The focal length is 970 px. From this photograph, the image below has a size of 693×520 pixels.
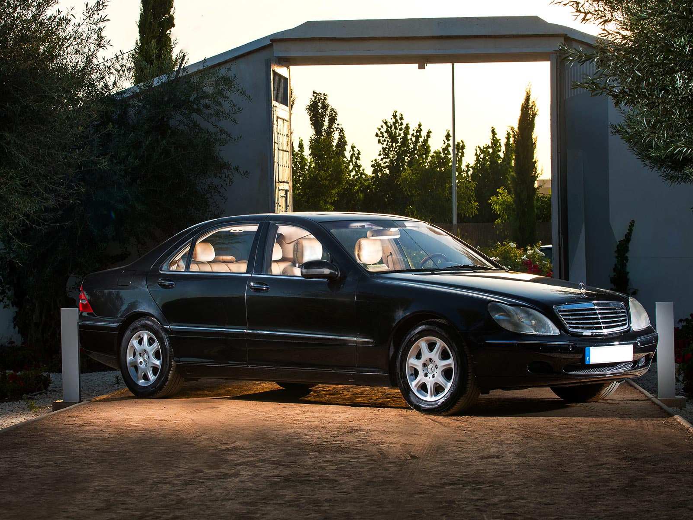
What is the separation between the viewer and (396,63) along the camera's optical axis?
16052 mm

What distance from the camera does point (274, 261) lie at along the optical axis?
27.1 ft

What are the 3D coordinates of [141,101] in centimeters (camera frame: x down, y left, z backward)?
(-248, 321, -1524)

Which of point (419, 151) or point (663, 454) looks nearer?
point (663, 454)

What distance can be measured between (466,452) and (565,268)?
1015cm

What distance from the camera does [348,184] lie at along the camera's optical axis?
179 feet

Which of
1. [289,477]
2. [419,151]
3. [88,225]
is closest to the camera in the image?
[289,477]

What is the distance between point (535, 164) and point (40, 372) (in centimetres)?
3208

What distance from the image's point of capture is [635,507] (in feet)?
15.3

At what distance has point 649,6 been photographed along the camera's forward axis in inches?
317

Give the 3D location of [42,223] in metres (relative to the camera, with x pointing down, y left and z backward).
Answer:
(-0.52, 4.32, -13.86)

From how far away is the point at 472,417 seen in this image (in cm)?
713

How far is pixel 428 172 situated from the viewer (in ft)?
179

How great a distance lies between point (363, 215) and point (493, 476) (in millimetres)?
3781

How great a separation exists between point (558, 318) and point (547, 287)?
57 cm

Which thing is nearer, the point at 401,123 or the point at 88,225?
the point at 88,225

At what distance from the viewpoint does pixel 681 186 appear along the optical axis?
46.8 ft

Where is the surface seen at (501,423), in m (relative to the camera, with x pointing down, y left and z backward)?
(1.16, -1.10, -6.88)

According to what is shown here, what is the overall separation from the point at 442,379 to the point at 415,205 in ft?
157

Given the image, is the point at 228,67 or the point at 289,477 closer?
the point at 289,477

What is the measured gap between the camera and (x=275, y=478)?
539 cm

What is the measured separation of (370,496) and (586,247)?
35.4 feet

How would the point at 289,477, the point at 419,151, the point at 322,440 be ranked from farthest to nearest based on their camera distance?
1. the point at 419,151
2. the point at 322,440
3. the point at 289,477
